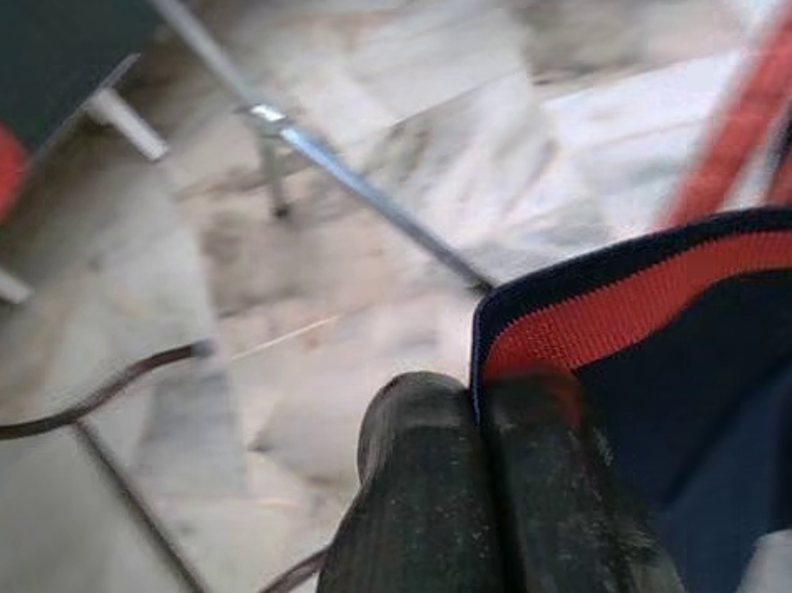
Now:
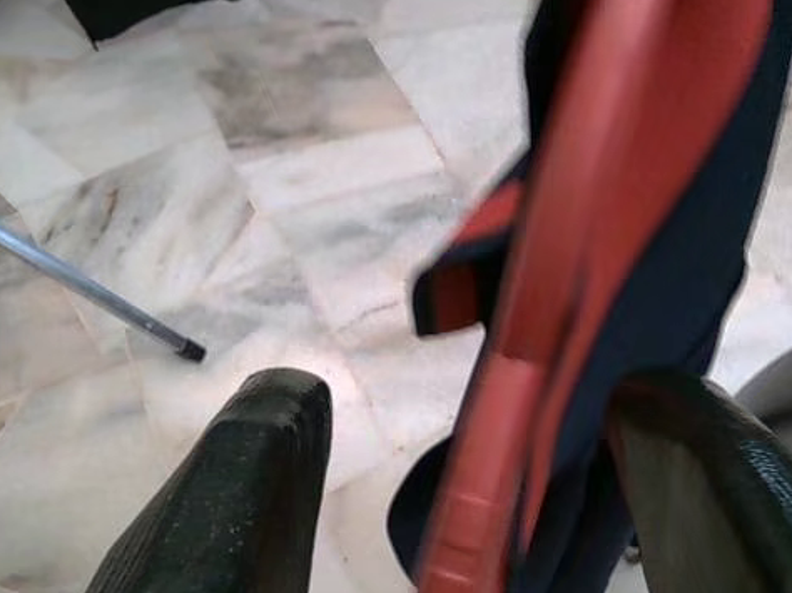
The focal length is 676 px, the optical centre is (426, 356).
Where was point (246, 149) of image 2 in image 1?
[553, 85]
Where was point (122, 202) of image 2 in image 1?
[431, 143]
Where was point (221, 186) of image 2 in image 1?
[524, 125]
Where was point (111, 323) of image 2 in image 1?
[412, 256]
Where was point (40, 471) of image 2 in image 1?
[344, 387]
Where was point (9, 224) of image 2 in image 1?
[336, 160]
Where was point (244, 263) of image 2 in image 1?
[543, 202]
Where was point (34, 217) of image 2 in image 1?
[354, 157]
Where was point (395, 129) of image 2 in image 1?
[721, 55]
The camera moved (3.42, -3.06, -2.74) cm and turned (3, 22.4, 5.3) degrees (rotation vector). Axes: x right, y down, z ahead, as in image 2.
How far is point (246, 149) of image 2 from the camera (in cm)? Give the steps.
Same point in image 1: (553, 85)
Lens distortion: small
With the camera's turn undone = (553, 85) rotated by (-3, -22.4, -5.3) degrees = (262, 125)
Parallax in y = 125 - 149 = -24 px
Pixels from centre = 125 - 356 = -231 px
Depth = (focal length × move down - pixels from centre × move ahead) / parallax = (676 × (-3.06) - (-231) × (-2.74)) / (-24) = (-2068.56 - 632.94) / (-24) = -2701.5 / (-24) = 112.6 cm
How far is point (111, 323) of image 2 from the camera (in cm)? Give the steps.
Same point in image 1: (412, 256)
Lens distortion: small
With the camera's turn undone = (412, 256) rotated by (-3, -22.4, -5.3) degrees = (123, 300)
Parallax in y = 300 - 323 = -23 px
Pixels from centre = 300 - 356 = -56 px
Depth = (focal length × move down - pixels from centre × move ahead) / parallax = (676 × (-3.06) - (-56) × (-2.74)) / (-23) = (-2068.56 - 153.44) / (-23) = -2222 / (-23) = 96.6 cm
